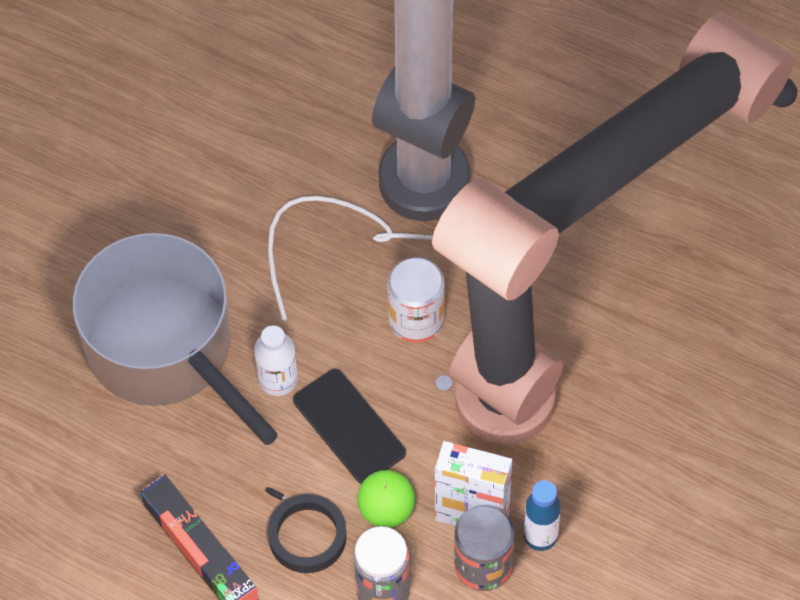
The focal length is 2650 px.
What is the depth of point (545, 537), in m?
3.349
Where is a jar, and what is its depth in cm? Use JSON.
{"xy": [381, 565], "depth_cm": 323.6}
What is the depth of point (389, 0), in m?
3.792
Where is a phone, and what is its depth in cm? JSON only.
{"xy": [349, 425], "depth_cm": 346.6}
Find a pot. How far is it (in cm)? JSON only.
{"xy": [158, 324], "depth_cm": 354.5}
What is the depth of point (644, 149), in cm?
317.1
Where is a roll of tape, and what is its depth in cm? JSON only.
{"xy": [298, 506], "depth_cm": 340.5}
